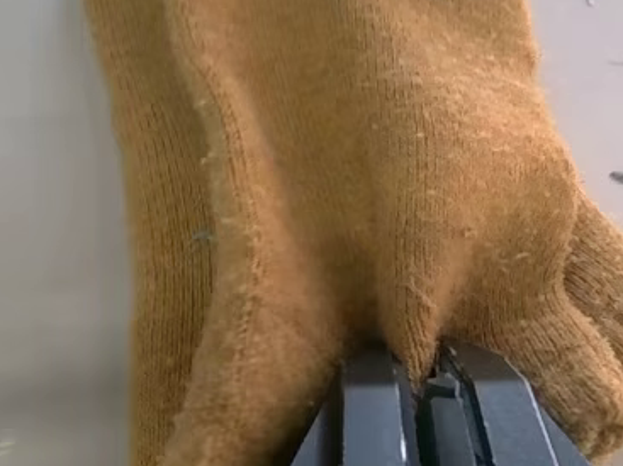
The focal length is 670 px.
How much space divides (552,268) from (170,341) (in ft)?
0.19

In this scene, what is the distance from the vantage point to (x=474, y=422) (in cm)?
7.0

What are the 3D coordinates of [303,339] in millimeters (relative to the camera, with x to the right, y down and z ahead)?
(-1, 14, 88)

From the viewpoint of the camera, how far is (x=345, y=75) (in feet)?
0.36

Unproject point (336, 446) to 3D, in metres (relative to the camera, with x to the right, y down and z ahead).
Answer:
(0.003, 0.022, 0.066)

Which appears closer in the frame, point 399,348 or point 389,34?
point 399,348

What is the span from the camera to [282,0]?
123mm

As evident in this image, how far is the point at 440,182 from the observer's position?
96 mm

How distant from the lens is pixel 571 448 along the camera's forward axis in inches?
2.58

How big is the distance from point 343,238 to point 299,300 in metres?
0.01

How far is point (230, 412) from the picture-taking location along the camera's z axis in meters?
0.08

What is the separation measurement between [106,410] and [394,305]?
48mm

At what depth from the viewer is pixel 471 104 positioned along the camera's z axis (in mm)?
107

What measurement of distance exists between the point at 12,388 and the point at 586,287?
0.297ft

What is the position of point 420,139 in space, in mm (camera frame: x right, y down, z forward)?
(16, -14, 99)

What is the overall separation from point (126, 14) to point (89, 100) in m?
0.02

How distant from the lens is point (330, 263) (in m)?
0.10

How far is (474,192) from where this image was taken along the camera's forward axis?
0.320ft
